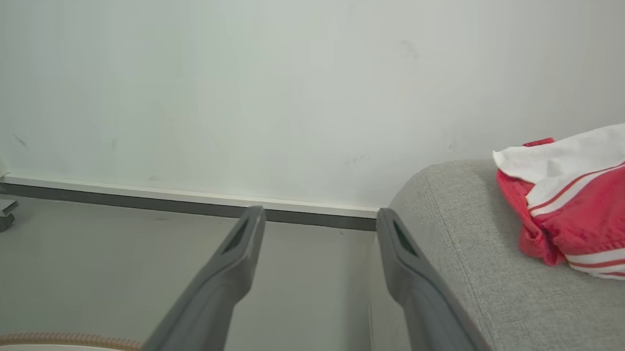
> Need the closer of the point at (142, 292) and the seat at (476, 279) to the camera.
seat at (476, 279)
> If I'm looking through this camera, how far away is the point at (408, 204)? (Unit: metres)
0.341
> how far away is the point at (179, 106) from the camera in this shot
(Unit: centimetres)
61.7
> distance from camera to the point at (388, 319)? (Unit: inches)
11.4
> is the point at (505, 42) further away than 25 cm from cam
yep
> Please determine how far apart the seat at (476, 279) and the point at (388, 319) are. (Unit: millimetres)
120
